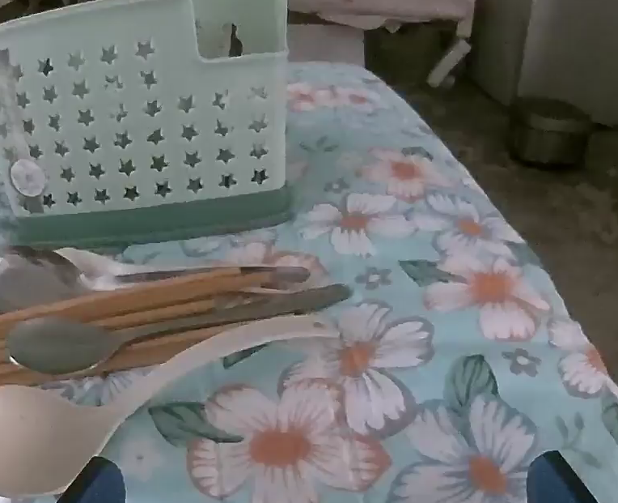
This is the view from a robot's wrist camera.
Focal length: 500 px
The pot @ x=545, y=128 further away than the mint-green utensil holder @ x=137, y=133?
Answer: yep
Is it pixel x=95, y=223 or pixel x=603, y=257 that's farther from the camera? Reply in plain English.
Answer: That's pixel x=603, y=257.
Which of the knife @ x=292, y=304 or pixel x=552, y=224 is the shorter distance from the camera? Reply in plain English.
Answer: The knife @ x=292, y=304 is in front.
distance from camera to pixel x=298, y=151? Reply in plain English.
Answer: Maybe 36.1 centimetres.
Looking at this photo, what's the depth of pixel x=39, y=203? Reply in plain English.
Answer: It's 26.0 centimetres away.
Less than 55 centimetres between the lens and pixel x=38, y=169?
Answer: yep
